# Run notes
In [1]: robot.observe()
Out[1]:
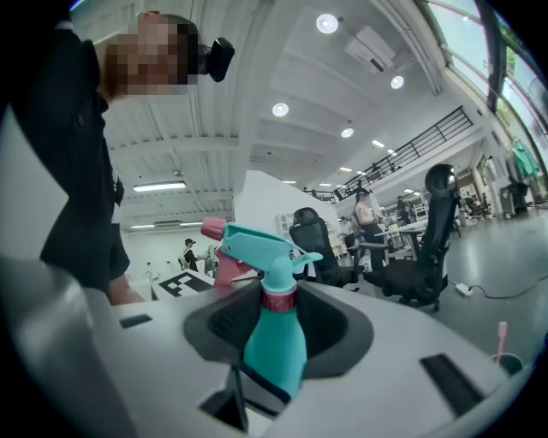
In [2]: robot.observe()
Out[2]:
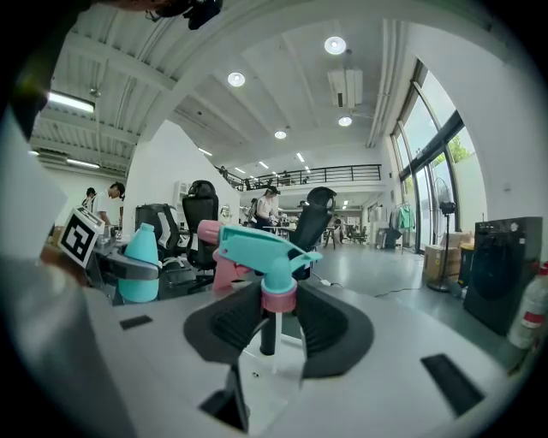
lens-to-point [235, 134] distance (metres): 5.4
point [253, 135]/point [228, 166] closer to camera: point [253, 135]
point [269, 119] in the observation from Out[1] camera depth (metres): 4.0
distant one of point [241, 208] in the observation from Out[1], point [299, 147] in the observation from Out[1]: point [299, 147] in the observation from Out[1]
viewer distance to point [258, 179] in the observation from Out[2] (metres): 6.9
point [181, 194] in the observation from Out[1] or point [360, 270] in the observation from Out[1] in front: point [360, 270] in the observation from Out[1]
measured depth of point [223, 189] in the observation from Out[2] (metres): 4.8
